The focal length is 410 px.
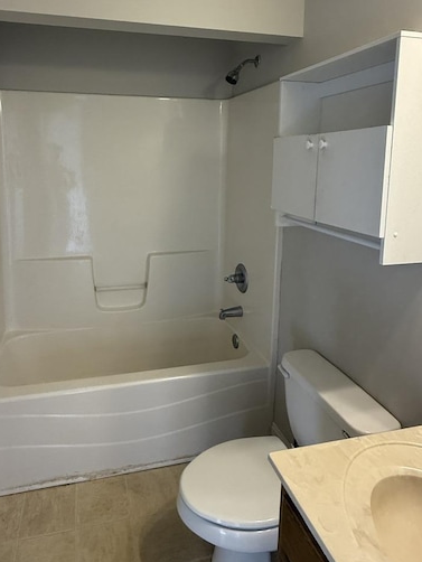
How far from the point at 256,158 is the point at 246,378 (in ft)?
3.87

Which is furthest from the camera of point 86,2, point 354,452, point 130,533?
point 130,533

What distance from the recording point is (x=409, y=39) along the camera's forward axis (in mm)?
1011

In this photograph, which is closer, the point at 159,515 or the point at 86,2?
the point at 86,2

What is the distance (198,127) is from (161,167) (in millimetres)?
372

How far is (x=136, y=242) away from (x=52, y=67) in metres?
1.24

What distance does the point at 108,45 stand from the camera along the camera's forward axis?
2262mm

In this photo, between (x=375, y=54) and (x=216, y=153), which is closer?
(x=375, y=54)

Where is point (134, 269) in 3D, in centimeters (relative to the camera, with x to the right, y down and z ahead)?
(-54, -10, 280)

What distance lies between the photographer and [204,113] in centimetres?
259

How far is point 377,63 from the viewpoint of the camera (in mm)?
1315

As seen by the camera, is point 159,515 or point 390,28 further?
point 159,515

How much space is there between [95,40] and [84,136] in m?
0.59

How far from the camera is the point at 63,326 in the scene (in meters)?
2.70

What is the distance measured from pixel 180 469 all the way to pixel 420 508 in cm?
141

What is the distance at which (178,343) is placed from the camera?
2890 millimetres

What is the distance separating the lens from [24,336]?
8.36 ft

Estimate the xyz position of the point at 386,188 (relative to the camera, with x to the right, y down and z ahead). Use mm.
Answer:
(477, -264, 1135)

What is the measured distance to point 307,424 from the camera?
1725 mm

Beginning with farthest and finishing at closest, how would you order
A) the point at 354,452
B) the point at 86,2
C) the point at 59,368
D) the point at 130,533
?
the point at 59,368 > the point at 130,533 > the point at 86,2 > the point at 354,452

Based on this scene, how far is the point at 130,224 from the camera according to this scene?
2.69m

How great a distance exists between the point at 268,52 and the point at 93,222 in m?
1.49

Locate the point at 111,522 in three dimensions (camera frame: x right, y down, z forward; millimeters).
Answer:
(-446, 1010, 1937)
